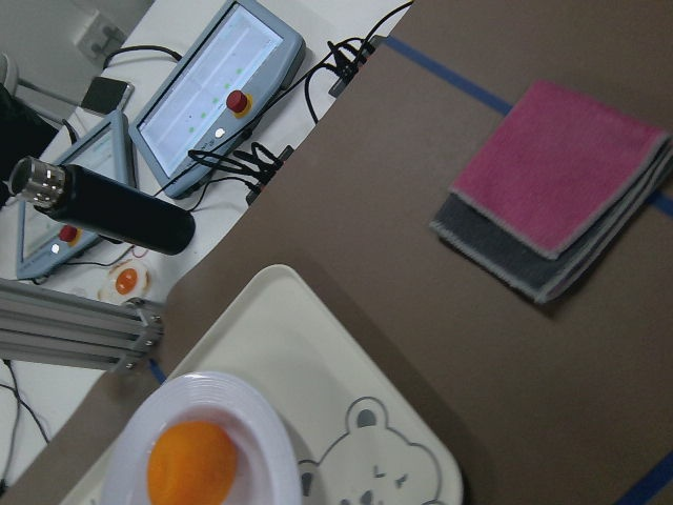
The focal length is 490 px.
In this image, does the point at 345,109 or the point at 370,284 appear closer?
the point at 370,284

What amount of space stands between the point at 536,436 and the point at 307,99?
1.539ft

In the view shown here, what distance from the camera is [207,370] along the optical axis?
0.47 metres

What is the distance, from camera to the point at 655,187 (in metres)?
0.31

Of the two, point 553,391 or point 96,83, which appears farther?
point 96,83

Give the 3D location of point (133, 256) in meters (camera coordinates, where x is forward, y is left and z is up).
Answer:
(0.730, 0.307, -0.008)

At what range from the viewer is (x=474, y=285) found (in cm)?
35.9

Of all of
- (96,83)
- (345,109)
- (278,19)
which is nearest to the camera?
(345,109)

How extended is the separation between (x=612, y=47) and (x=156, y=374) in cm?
50.8

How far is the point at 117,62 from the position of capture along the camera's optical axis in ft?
3.31

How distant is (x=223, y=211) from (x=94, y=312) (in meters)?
0.24

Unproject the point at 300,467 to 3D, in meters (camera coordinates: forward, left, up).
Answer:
(0.392, 0.030, -0.175)

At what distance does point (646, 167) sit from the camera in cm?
31.3

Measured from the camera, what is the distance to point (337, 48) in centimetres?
59.9

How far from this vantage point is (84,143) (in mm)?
892

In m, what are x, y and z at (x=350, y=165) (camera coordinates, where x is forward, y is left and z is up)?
(0.458, -0.013, 0.080)

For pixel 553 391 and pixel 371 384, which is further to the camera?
pixel 371 384

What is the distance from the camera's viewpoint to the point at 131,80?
0.95m

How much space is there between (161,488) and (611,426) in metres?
0.33

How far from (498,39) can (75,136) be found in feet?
2.88

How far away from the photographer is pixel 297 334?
0.43 metres

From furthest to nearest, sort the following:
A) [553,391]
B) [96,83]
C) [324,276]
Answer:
[96,83] → [324,276] → [553,391]

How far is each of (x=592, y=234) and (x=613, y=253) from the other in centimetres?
1.7
